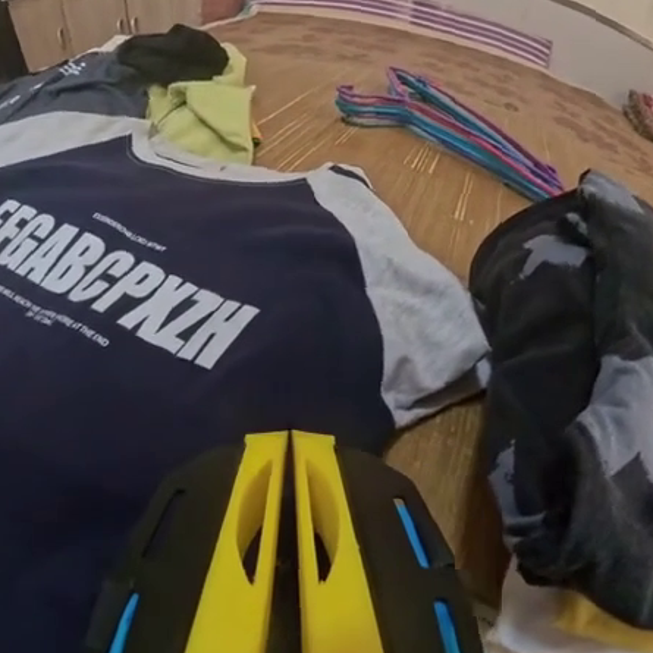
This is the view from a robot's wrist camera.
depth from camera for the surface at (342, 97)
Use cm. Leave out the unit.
58.4
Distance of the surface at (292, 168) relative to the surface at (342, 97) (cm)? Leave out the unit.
19.7
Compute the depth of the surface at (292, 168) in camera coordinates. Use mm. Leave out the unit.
481
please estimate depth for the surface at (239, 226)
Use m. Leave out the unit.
0.352
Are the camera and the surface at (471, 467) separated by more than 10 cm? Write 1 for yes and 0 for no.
1
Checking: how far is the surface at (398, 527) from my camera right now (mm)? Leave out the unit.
80
